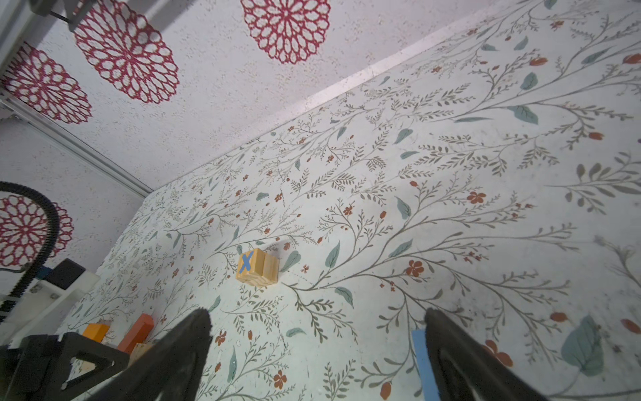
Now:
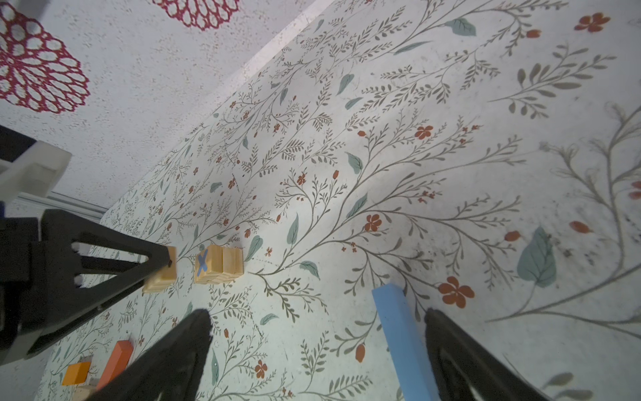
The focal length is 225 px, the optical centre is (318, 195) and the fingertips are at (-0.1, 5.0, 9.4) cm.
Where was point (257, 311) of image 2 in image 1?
[285, 322]
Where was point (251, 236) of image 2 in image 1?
[290, 250]
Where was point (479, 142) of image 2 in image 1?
[531, 220]
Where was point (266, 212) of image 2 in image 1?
[308, 231]
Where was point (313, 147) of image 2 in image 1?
[364, 184]
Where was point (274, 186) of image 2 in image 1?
[320, 210]
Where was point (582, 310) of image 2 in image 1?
out of view
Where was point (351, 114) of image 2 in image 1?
[405, 164]
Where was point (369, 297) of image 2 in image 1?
[401, 338]
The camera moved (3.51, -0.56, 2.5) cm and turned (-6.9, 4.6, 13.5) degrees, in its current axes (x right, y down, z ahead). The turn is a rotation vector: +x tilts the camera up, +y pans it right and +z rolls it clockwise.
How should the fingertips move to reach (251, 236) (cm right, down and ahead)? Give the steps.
Same point in image 1: (290, 250)
Lens distortion: small
Without the rotation = (290, 250) rotated by (6.9, -4.6, -13.5) degrees = (283, 230)
Parallax in x = 283 - 251 = 32 px
Pixels from centre = 283 - 318 = -35 px
Depth = (focal length * move right - pixels from centre * move ahead) / parallax = (225 * 3.51 - (-35) * 2.5) / 32 = (789.75 - (-87.5)) / 32 = 877.25 / 32 = 27.4 cm
Right of the camera ~ -8.1 cm
Down from the camera ~ 4.7 cm
Offset = (right, down, depth) - fingertips = (-8.1, 4.7, 27.4) - (-0.1, 5.0, 9.4) = (-8.0, -0.3, 18.0) cm
Would closing now pinch that exact spot? no
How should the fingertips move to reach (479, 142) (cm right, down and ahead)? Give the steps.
Same point in image 1: (531, 220)
Lens distortion: small, but non-square pixels can throw off triangulation
Estimated depth ~ 17.5 cm
Right of the camera ~ 12.6 cm
Down from the camera ~ -3.9 cm
Offset = (right, down, depth) - fingertips = (12.6, -3.9, 17.5) - (-0.1, 5.0, 9.4) = (12.7, -8.9, 8.1) cm
Would closing now pinch that exact spot? no
